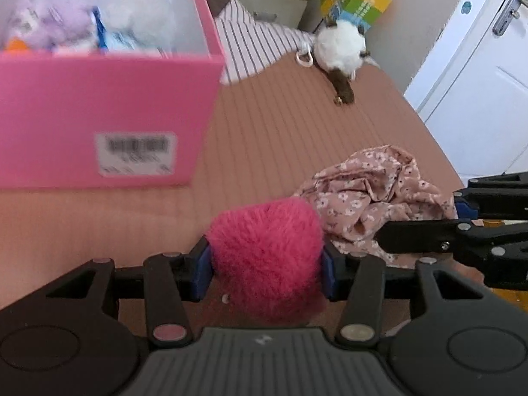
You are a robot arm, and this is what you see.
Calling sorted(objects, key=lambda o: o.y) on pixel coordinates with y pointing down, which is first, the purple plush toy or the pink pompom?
the purple plush toy
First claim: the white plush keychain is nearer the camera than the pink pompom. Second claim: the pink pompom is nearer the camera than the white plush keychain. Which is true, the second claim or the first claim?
the second claim
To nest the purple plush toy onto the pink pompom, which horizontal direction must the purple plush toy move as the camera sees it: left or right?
right
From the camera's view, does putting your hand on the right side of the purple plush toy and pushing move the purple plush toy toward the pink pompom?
no
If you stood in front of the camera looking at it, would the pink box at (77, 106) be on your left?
no
